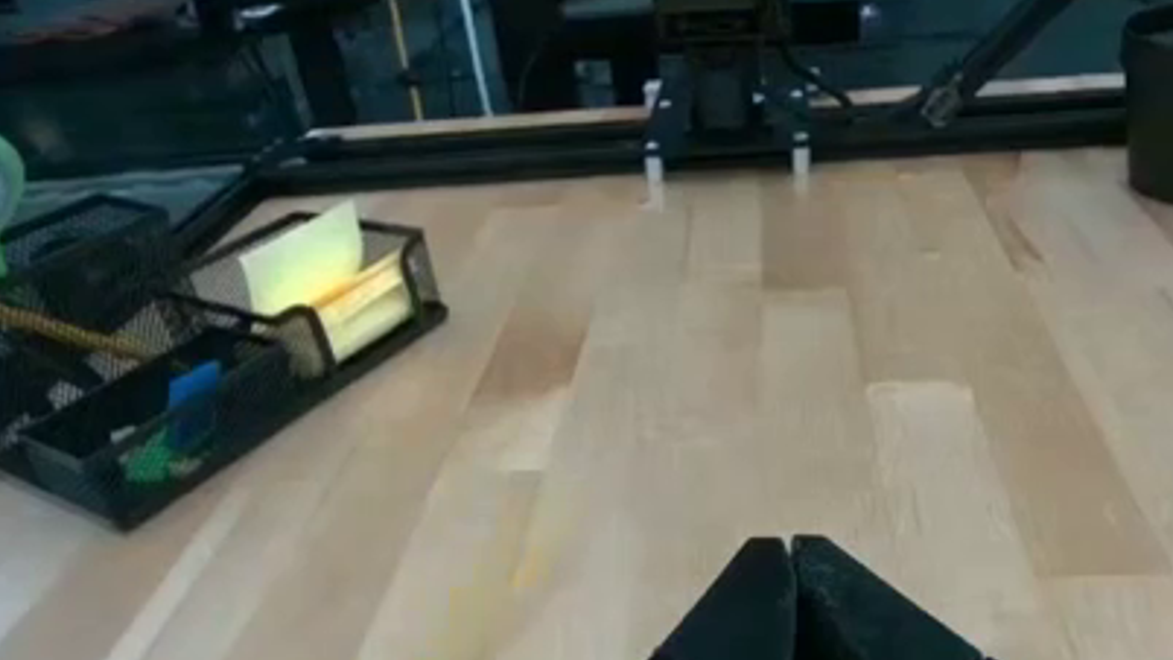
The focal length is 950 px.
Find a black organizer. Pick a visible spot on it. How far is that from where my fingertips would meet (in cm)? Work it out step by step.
Where the fingertips would meet: at (779, 586), depth ≈ 11.0 cm
Black organizer: at (109, 366), depth ≈ 43.8 cm
Ahead = object depth − fingertip depth = 43.8 − 11.0 = 32.8 cm
Right of the fingertips ≈ -28.2 cm
Down from the fingertips ≈ -4.5 cm
Straight-line distance = √(ahead² + right² + down²) = √(32.8² + (-28.2)² + (-4.5)²) = 43.5 cm
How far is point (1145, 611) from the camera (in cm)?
31.3
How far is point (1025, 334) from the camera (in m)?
0.47
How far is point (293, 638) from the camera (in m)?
0.34
